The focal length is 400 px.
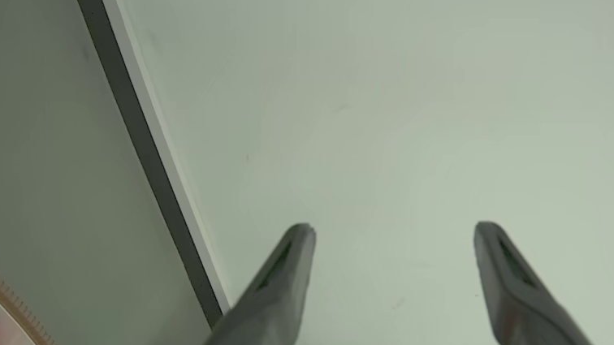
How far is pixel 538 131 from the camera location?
574 mm

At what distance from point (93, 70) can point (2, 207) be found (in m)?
0.257

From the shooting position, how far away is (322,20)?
592 mm

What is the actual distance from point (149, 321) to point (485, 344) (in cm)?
67.4

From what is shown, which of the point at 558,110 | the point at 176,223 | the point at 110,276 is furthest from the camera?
the point at 176,223

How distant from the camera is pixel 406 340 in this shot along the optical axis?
32.39 inches

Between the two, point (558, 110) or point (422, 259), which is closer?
point (558, 110)

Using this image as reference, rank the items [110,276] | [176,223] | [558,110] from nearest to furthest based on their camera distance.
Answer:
[558,110]
[110,276]
[176,223]

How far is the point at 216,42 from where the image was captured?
2.122 ft

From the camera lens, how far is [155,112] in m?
0.716

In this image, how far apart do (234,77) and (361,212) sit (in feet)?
1.006

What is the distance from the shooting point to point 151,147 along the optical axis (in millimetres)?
750

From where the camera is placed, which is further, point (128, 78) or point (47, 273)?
point (128, 78)

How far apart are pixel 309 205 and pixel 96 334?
0.386 meters

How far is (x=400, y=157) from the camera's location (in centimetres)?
65.1

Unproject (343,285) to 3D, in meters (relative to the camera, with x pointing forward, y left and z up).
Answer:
(0.794, -0.074, -0.230)

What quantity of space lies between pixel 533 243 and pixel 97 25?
80.5 centimetres

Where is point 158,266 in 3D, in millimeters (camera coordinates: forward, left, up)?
(800, 276, -180)

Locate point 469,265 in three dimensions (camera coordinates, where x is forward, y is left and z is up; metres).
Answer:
(0.704, -0.309, -0.176)

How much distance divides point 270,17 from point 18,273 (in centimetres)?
47.4

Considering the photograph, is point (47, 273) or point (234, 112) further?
point (234, 112)

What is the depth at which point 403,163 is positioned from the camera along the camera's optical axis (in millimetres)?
653

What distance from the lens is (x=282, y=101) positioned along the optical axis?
660mm
